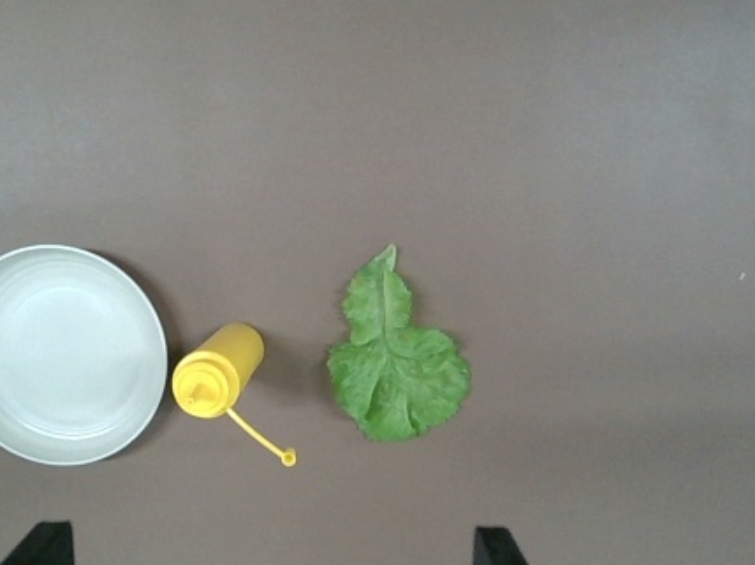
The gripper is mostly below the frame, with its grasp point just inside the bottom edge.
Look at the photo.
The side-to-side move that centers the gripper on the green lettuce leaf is 8.0 centimetres right.
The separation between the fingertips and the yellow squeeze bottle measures 30.4 centimetres.
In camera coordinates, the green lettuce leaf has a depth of 59.0 centimetres.
